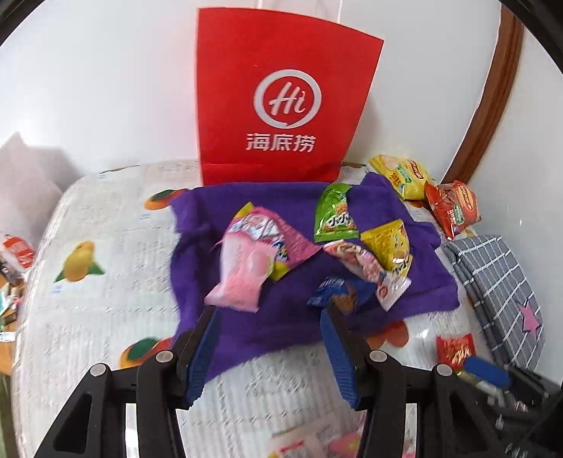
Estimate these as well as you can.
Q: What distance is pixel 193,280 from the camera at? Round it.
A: The distance between the lens and pixel 193,280 is 20 centimetres.
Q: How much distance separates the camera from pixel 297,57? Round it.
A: The distance from the camera to pixel 297,57 is 22 centimetres.
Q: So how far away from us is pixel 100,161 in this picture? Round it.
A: From the viewpoint of this photo, pixel 100,161 is 35 centimetres away.
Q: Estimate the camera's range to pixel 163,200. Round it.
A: Along the camera's viewing axis, pixel 163,200 is 33 centimetres out.
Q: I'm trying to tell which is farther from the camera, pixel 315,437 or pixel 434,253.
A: In terms of distance to the camera, between pixel 315,437 and pixel 434,253 the larger belongs to pixel 434,253.
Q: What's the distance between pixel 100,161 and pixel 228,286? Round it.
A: The 3D distance between pixel 100,161 and pixel 228,286 comes to 39 centimetres.
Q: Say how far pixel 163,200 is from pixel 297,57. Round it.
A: The real-world distance between pixel 163,200 and pixel 297,57 is approximately 27 centimetres.
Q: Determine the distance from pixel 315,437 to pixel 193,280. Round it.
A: Pixel 315,437 and pixel 193,280 sit about 19 centimetres from each other.
